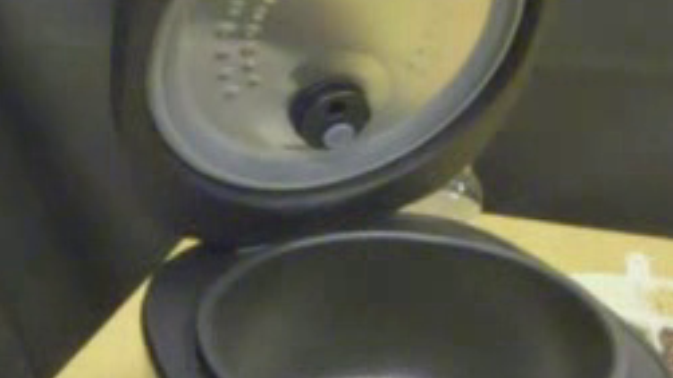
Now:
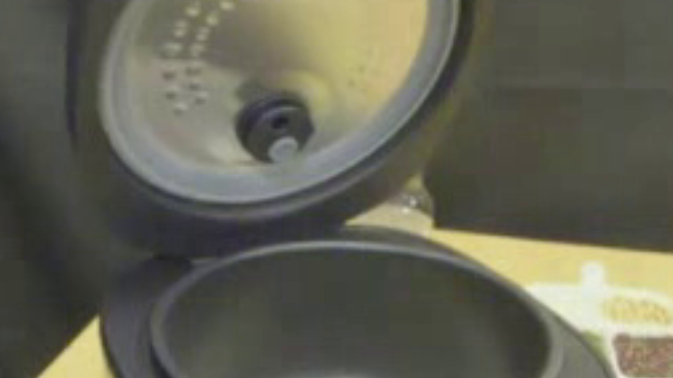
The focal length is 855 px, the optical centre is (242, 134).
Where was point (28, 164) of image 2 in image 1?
[58, 140]
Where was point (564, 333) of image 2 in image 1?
[623, 335]
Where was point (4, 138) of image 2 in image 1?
[34, 112]
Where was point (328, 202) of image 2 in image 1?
[381, 190]
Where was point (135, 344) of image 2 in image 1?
[179, 339]
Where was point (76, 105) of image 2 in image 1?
[121, 84]
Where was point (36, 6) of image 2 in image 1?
out of view
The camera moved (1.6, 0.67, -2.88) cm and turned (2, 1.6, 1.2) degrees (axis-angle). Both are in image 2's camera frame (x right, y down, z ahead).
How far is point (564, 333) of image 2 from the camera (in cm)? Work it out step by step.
Match in image 1: (623, 335)
Lens distortion: too large to triangulate
Depth by eye ≈ 44.6 cm
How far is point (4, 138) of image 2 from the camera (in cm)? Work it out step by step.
Match in image 1: (34, 112)
Lens distortion: too large to triangulate
Depth by eye ≈ 105.6 cm
